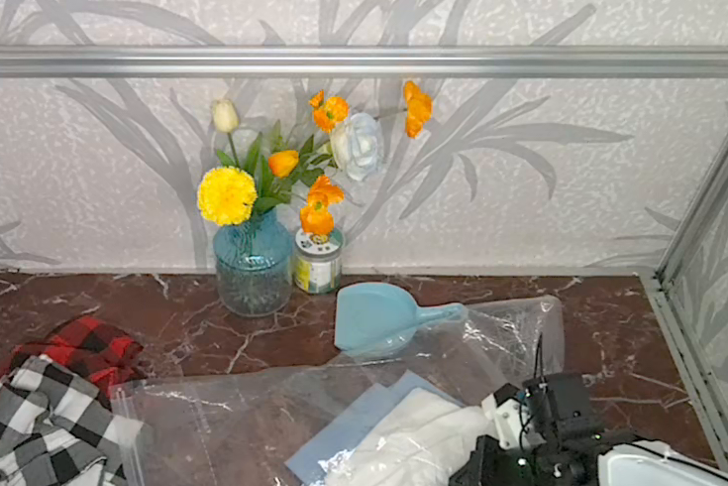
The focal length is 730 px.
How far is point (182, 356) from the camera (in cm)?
112.8
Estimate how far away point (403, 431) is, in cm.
97.0
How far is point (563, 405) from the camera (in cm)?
76.2
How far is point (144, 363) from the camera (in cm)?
112.2
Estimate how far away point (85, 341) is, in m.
1.112
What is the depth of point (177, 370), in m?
1.113
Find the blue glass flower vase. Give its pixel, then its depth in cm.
(253, 282), 110.9 cm
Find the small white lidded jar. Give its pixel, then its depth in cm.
(317, 271), 117.5 cm
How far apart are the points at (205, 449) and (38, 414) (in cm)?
21.4
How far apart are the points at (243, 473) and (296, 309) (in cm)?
37.0
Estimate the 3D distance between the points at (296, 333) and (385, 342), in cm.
14.7
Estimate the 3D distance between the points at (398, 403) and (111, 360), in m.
0.426
